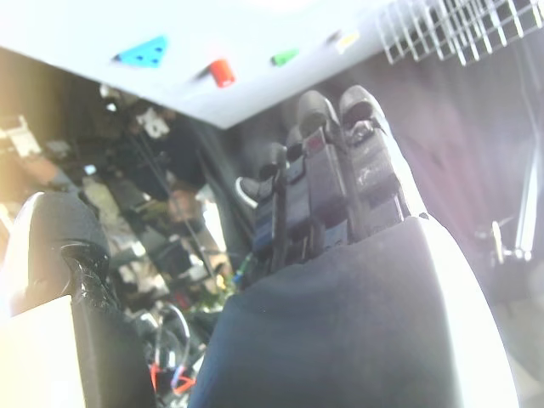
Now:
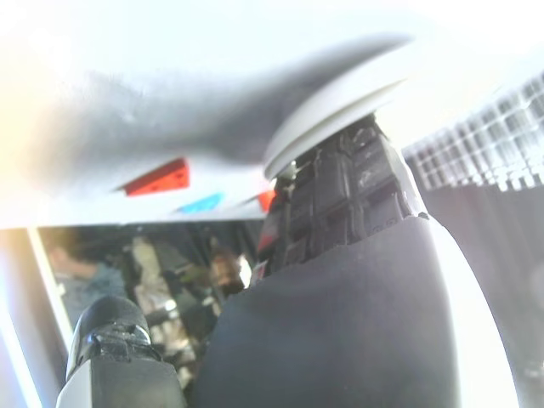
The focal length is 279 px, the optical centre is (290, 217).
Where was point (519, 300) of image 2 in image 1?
[470, 194]
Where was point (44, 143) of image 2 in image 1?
out of view
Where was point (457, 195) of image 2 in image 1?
[419, 94]
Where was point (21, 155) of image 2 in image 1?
out of view
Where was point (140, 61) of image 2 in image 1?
out of view
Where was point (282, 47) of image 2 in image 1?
out of view
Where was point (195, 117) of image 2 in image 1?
out of view
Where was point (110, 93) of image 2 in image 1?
out of view
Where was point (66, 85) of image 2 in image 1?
out of view
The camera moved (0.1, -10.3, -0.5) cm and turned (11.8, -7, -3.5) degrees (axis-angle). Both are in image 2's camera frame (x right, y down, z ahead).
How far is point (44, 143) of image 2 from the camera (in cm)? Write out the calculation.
In image 1: out of view, so can't triangulate
Depth ≈ 12.4 cm
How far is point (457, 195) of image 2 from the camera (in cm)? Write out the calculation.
In image 1: (419, 94)
Lens distortion: small
Without the rotation = (419, 94) rotated by (-11.8, 7, 3.5) degrees = (459, 161)
Parallax in y = 161 - 195 = -34 px
Pixels from centre = 161 - 217 = -56 px
Depth = (focal length · move down - pixels from centre · move ahead) / parallax = (279 · (-10.3) - (-56) · (-0.5)) / (-34) = (-2873.7 - 28) / (-34) = -2901.7 / (-34) = 85.3 cm
